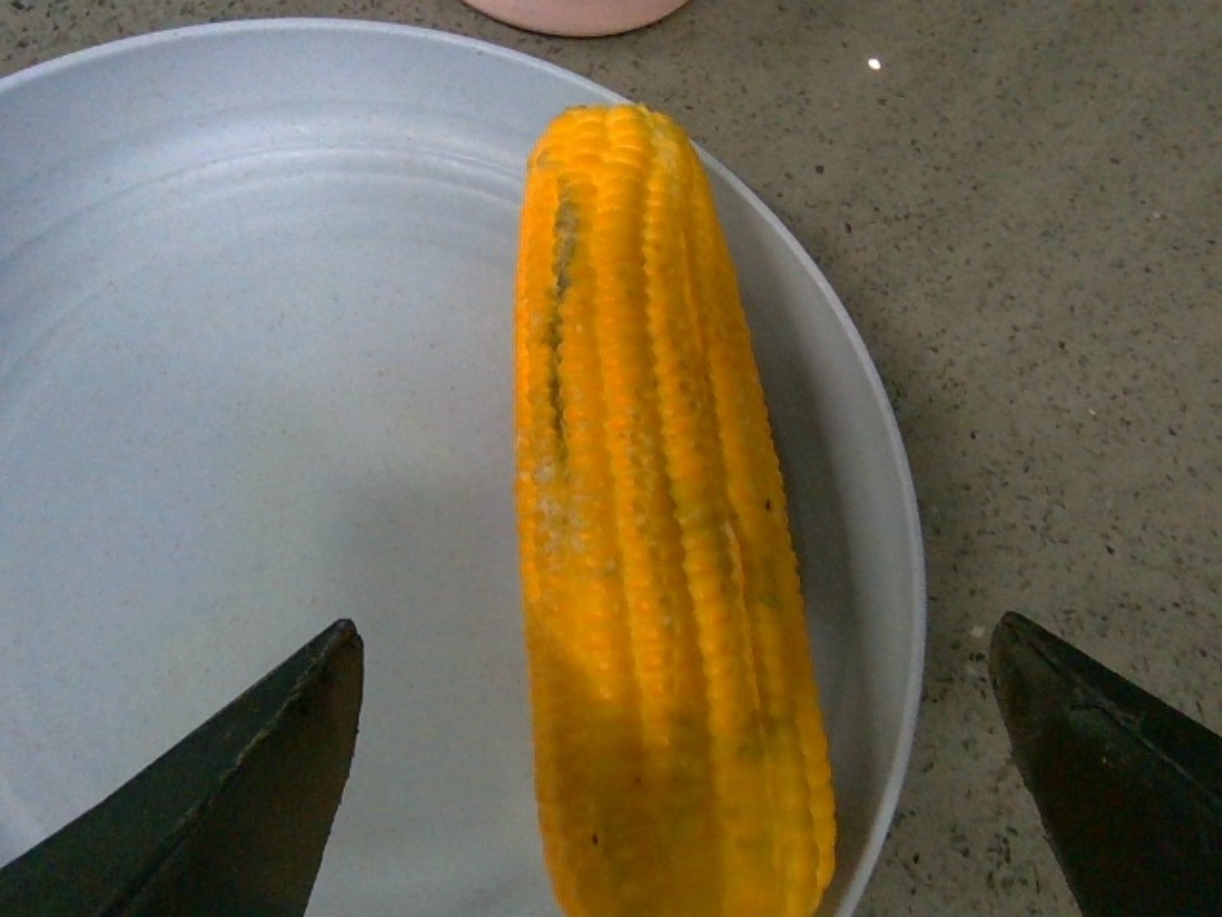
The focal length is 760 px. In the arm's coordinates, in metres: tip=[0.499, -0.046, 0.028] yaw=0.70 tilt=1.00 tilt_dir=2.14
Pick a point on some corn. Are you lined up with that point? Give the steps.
Corn: at (659, 537)
Where the gripper would land if lowered straight down: (643, 660)
Offset right in the picture ≈ 0.001 m
Offset up in the picture ≈ 0.019 m
Picture right, in the arm's axes = (cos(yaw), sin(yaw)) = (cos(0.70), sin(0.70)) = (0.765, 0.644)
Picture up, in the arm's axes = (-sin(yaw), cos(yaw)) = (-0.644, 0.765)
Move = offset right * picture right + offset up * picture up = 0.001 * (0.765, 0.644) + 0.019 * (-0.644, 0.765) = (-0.011, 0.015) m
Goal = tip + move = (0.499, -0.046) + (-0.011, 0.015) = (0.488, -0.031) m
Length of the move = sqrt((-0.011)^2 + 0.015^2) = 0.019 m
Lined up (within 0.02 m)? 0.019 < 0.02, so yes
